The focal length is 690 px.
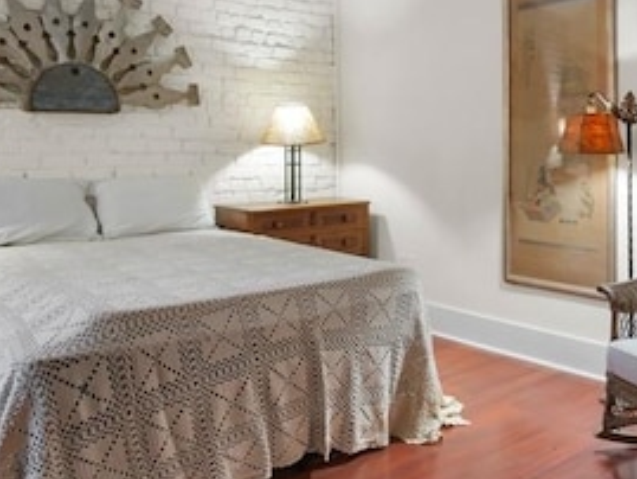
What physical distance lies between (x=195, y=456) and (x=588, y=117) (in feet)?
7.01

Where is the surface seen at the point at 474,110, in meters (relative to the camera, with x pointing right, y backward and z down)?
(0.95, -4.02, -0.78)

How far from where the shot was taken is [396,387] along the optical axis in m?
2.87

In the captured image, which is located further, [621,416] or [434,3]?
[434,3]

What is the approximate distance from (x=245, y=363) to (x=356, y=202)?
2.35 metres

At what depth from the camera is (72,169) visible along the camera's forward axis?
412 centimetres

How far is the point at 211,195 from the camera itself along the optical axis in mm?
4616

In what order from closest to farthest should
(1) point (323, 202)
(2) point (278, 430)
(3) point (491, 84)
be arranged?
(2) point (278, 430) → (3) point (491, 84) → (1) point (323, 202)

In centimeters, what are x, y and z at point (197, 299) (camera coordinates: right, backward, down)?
(-38, -238, 19)

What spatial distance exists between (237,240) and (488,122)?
1.59m

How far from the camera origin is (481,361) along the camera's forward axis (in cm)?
383

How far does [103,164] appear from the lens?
4.20 m

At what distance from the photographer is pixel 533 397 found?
3239mm

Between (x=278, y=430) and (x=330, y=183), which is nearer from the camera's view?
(x=278, y=430)

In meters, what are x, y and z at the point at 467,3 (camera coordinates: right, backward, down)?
(0.91, -3.97, -1.43)

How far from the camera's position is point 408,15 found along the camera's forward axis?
4.41 m

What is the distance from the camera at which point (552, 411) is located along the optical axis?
3050 mm

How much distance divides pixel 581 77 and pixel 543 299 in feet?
4.05

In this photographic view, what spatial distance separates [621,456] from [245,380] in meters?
1.43

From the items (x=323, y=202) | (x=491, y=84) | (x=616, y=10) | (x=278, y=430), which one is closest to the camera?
(x=278, y=430)

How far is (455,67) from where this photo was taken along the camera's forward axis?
4.11m

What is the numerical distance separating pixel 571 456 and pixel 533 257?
1.37 m

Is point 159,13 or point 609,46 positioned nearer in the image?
point 609,46
